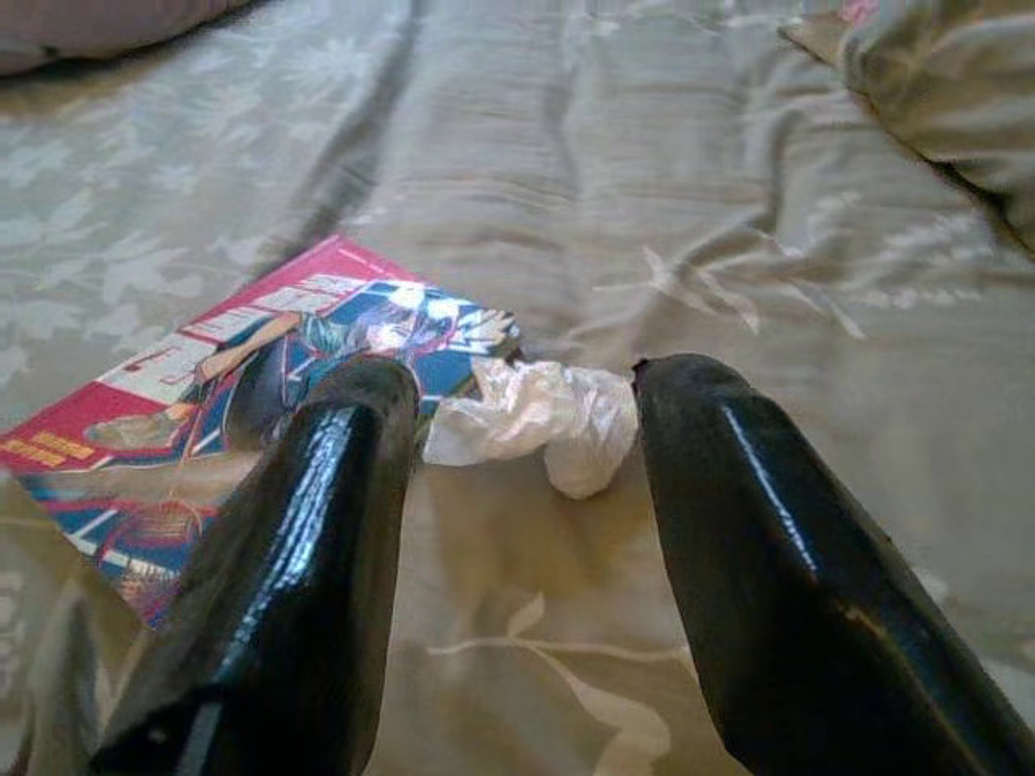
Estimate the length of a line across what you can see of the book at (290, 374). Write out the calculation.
Actual size ≈ 20.5 cm
Endpoints: (69, 537), (420, 280)
Apparent size = √((420 − 69)² + (537 − 280)²) = 435 px
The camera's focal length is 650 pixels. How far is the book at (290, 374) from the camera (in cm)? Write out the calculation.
Distance = focal length × actual size ÷ apparent size = 650 × 20.5 ÷ 435 = 30.6 cm
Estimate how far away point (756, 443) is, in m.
0.068
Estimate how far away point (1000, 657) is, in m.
0.247
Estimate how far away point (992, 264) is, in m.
0.388
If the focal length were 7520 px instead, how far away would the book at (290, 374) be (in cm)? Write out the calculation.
Distance = focal length × actual size ÷ apparent size = 7520 × 20.5 ÷ 435 = 354.4 cm
